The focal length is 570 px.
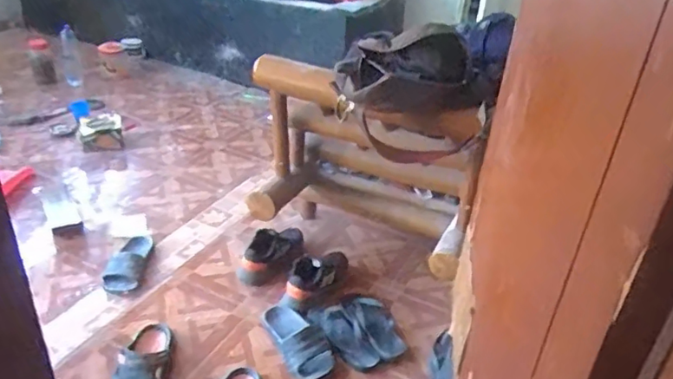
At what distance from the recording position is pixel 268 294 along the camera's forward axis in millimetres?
1735

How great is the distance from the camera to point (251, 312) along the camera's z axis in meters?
1.715

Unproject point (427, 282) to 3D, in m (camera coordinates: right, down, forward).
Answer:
(0.309, 0.316, 1.942)

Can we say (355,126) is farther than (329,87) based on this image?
Yes

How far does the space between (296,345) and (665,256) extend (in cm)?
122.7

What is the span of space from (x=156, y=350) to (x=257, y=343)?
27.6cm

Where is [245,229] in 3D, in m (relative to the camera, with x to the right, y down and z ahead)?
(-0.331, 0.144, 2.069)

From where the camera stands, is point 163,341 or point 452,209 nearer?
point 163,341

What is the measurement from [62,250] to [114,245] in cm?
17.9

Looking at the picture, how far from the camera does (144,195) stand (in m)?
2.405

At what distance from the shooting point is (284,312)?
1616mm

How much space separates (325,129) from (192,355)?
31.75 inches

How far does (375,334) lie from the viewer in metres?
1.670

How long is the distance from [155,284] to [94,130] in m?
1.157

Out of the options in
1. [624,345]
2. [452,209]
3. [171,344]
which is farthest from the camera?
[452,209]

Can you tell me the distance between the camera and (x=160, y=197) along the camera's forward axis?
237.5cm

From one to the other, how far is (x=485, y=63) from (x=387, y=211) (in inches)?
27.66

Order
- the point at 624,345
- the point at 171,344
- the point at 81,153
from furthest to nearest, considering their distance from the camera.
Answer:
the point at 81,153, the point at 171,344, the point at 624,345

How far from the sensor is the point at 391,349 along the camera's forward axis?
160.5 cm

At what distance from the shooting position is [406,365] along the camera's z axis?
5.200 ft

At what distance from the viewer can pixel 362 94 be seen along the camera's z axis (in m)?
1.428

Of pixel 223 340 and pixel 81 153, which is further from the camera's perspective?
pixel 81 153

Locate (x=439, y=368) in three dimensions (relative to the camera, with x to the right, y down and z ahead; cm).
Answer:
(28.0, 48.6, 155.0)
